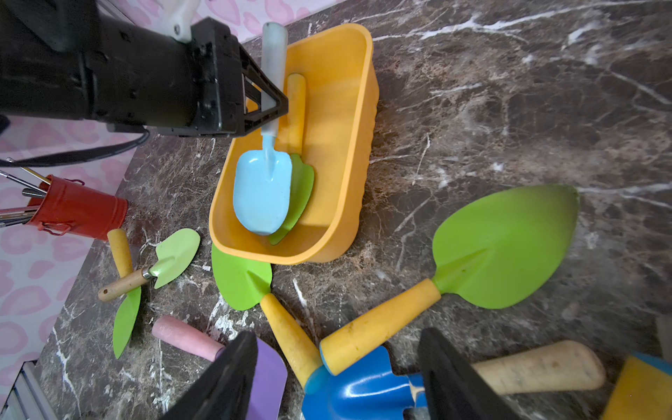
If this photo were rotated a quarter turn anticlockwise, which part would the large green shovel at [500, 245] end up in, bottom or top?
Answer: Top.
For someone standing across from the camera and looking straight back at it, is the light blue shovel at [262, 182] to the left or right of the large green shovel at [500, 245]?
Answer: Right.
